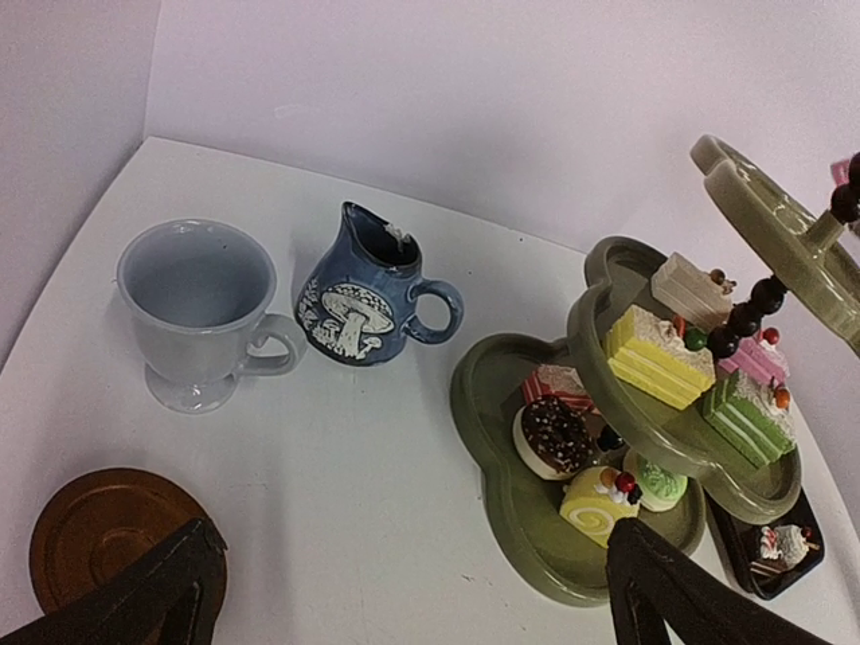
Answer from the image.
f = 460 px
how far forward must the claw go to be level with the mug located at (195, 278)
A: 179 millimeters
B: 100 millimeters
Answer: A
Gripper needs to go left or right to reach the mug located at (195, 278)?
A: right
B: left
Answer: B
